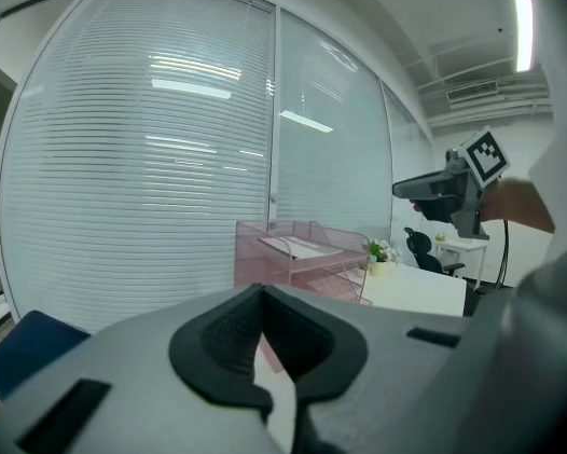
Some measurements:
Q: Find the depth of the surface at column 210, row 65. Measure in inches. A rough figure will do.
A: 16 inches
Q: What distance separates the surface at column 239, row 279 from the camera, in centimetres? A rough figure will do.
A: 50 centimetres
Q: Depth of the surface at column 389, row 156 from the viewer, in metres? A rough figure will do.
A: 1.17 metres
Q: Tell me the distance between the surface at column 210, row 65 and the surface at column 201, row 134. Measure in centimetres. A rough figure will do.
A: 32 centimetres
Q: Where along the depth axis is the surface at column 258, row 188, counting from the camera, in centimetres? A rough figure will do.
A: 59 centimetres
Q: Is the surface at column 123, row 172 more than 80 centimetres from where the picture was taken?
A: nope
